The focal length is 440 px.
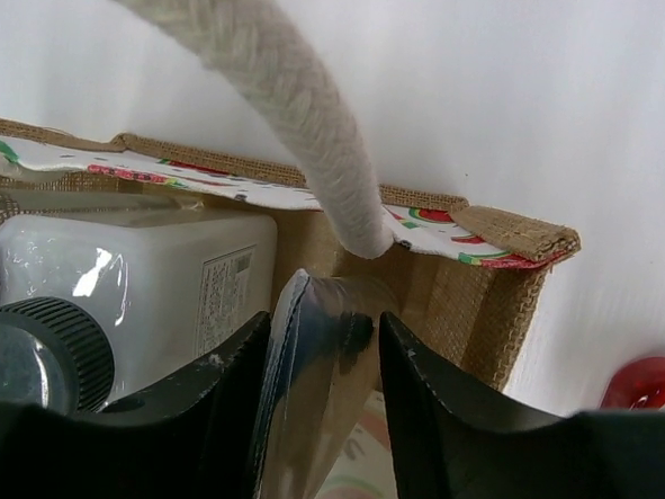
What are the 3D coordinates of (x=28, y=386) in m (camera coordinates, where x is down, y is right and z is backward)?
(0.032, -0.071, -0.102)

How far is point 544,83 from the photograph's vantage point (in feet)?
0.822

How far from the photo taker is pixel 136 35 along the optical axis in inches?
10.62

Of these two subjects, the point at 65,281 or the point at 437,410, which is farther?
the point at 65,281

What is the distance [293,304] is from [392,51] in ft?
0.694

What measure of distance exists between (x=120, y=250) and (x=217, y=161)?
0.161 m

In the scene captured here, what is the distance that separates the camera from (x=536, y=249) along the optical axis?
0.373 feet

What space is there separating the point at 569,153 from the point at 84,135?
0.969 feet

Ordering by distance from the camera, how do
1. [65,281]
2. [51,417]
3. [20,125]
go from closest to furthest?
1. [51,417]
2. [65,281]
3. [20,125]

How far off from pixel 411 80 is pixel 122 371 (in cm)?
21.7

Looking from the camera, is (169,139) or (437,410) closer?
(437,410)

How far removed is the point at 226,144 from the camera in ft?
0.891

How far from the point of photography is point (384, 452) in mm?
199

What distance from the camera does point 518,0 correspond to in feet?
0.812

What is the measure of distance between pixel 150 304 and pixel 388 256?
16.7 cm

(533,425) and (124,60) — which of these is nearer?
(533,425)

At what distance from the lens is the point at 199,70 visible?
0.268 meters

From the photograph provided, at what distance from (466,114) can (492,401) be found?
214 millimetres

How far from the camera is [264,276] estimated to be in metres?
0.252

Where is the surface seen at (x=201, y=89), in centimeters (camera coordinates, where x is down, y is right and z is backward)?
(-9.7, -8.0, -26.9)

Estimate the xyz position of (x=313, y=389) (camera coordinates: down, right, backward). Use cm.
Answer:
(3.5, -0.5, -10.9)

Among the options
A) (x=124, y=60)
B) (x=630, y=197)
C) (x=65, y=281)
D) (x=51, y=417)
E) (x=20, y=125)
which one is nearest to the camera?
(x=51, y=417)

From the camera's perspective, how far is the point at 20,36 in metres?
0.276
